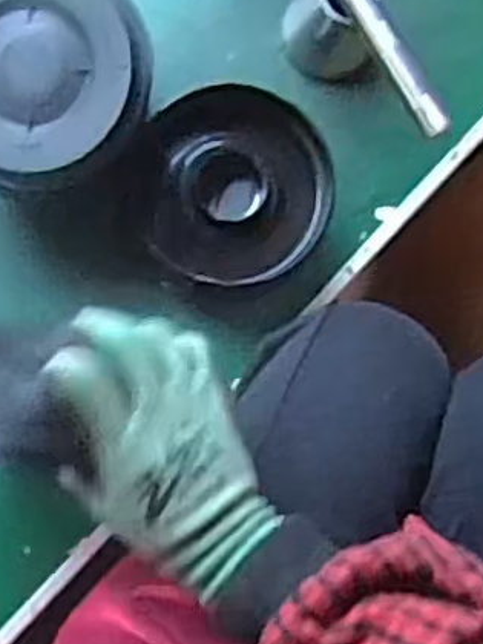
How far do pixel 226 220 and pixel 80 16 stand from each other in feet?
0.474

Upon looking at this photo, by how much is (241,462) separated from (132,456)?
2.44 inches

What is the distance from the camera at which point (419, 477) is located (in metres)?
0.551

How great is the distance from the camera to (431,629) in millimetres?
382

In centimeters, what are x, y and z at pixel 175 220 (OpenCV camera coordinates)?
(-4.2, -6.2, 58.0)

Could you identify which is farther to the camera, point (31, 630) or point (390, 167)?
point (390, 167)

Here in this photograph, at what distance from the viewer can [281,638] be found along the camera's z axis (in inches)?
15.54

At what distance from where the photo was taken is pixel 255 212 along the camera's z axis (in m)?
0.577

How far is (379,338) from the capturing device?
0.562 m

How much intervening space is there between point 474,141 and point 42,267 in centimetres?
29.9

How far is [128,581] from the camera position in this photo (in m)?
0.529

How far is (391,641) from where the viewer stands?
15.11 inches

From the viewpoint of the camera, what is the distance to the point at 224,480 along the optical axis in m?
0.435

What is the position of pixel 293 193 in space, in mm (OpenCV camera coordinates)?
(31, -78, 592)

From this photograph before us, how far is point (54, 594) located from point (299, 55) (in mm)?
379

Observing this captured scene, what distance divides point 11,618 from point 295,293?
270mm

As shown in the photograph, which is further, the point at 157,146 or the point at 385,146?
the point at 385,146

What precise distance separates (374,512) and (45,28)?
325mm

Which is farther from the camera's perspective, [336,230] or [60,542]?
[336,230]

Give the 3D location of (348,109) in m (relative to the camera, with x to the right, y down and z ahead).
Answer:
(0.068, -0.137, 0.634)

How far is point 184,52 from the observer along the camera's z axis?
2.067 ft
